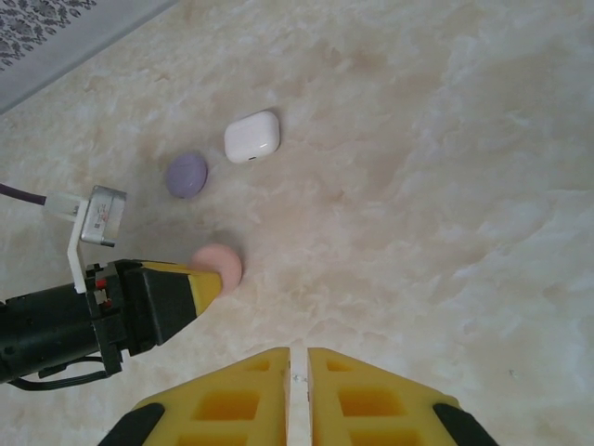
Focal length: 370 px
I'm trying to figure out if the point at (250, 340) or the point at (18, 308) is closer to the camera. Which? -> the point at (18, 308)
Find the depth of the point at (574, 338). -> approximately 22.0cm
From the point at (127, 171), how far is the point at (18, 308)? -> approximately 25.3cm
